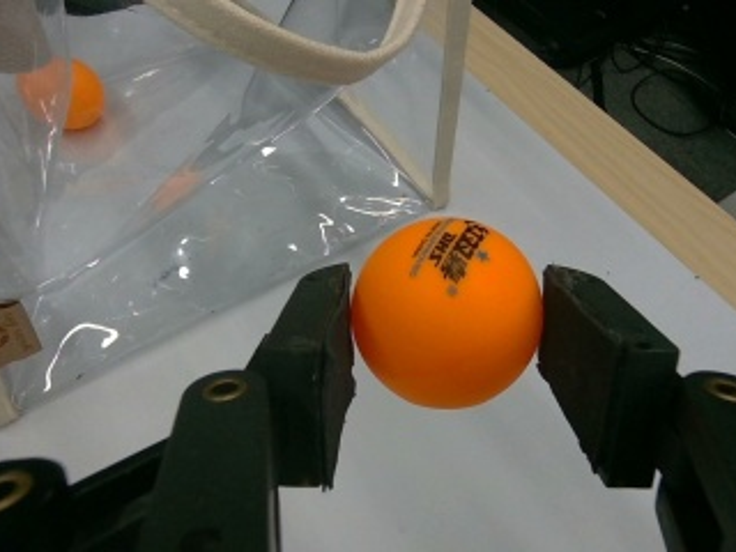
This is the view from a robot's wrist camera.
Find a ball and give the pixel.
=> x=447, y=311
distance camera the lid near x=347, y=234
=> I can't spot any lid.
